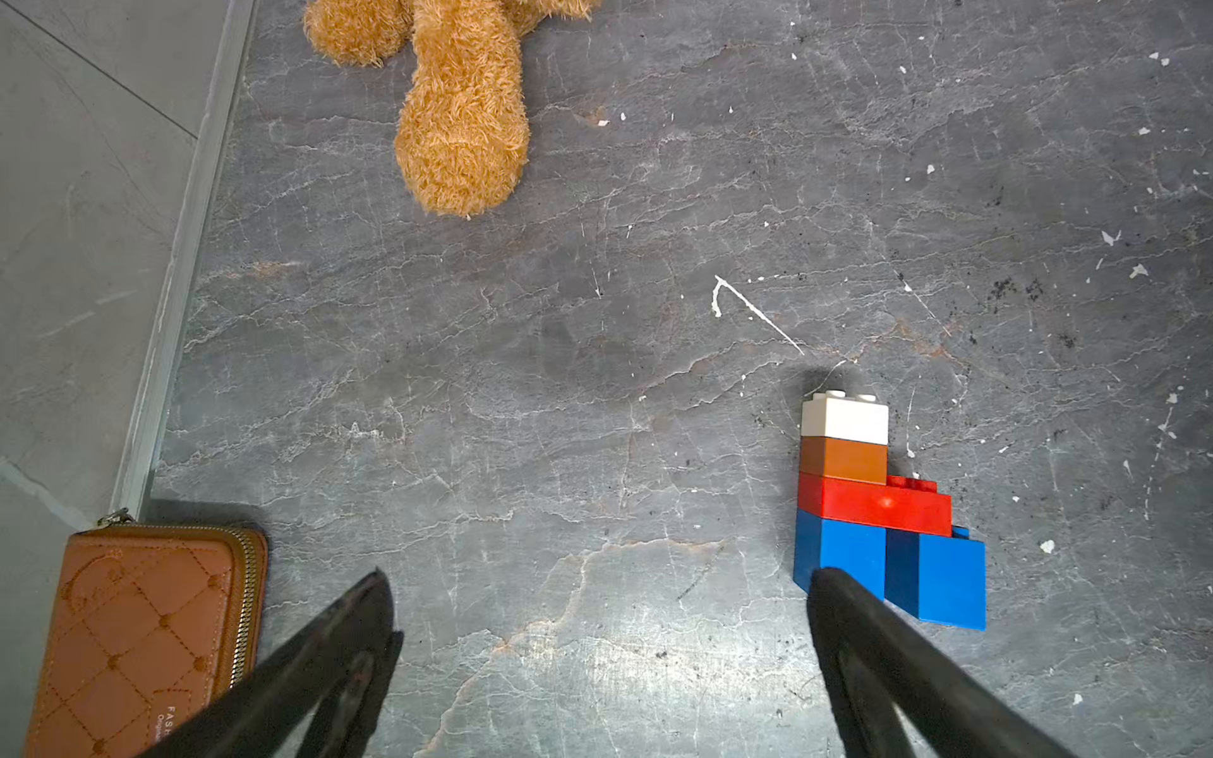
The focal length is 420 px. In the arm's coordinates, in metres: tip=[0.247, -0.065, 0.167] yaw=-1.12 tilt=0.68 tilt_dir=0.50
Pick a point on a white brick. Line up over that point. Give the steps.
White brick: pixel (840, 417)
Spot straight below the gripper: (616, 514)
Error right in the picture ≈ 0.118 m
Error up in the picture ≈ 0.049 m
Picture right, in the arm's axes = (cos(yaw), sin(yaw)) = (cos(-1.12), sin(-1.12)) = (0.436, -0.900)
Picture up, in the arm's axes = (-sin(yaw), cos(yaw)) = (0.900, 0.436)
Move = error right × picture right + error up × picture up = 0.118 × (0.436, -0.900) + 0.049 × (0.900, 0.436) = (0.096, -0.085) m
Target = tip + move = (0.247, -0.065) + (0.096, -0.085) = (0.343, -0.150) m
Length of the move = √(0.096² + (-0.085)²) = 0.128 m
Already lined up (within 0.02 m)? 0.128 ≥ 0.02, so no
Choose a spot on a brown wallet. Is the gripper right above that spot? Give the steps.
Brown wallet: pixel (162, 590)
Spot straight below the gripper: (616, 514)
Error right in the picture ≈ -0.242 m
Error up in the picture ≈ -0.033 m
Picture right, in the arm's axes = (cos(yaw), sin(yaw)) = (cos(-1.12), sin(-1.12)) = (0.436, -0.900)
Picture up, in the arm's axes = (-sin(yaw), cos(yaw)) = (0.900, 0.436)
Move = error right × picture right + error up × picture up = -0.242 × (0.436, -0.900) + (-0.033) × (0.900, 0.436) = (-0.135, 0.203) m
Target = tip + move = (0.247, -0.065) + (-0.135, 0.203) = (0.112, 0.138) m
Length of the move = √((-0.135)² + 0.203²) = 0.244 m
Lined up (within 0.02 m)? 0.244 ≥ 0.02, so no
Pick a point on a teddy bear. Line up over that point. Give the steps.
Teddy bear: pixel (465, 130)
Spot straight below the gripper: (616, 514)
Error right in the picture ≈ -0.078 m
Error up in the picture ≈ 0.192 m
Picture right, in the arm's axes = (cos(yaw), sin(yaw)) = (cos(-1.12), sin(-1.12)) = (0.436, -0.900)
Picture up, in the arm's axes = (-sin(yaw), cos(yaw)) = (0.900, 0.436)
Move = error right × picture right + error up × picture up = -0.078 × (0.436, -0.900) + 0.192 × (0.900, 0.436) = (0.139, 0.154) m
Target = tip + move = (0.247, -0.065) + (0.139, 0.154) = (0.386, 0.089) m
Length of the move = √(0.139² + 0.154²) = 0.207 m
Already lined up (within 0.02 m)? 0.207 ≥ 0.02, so no
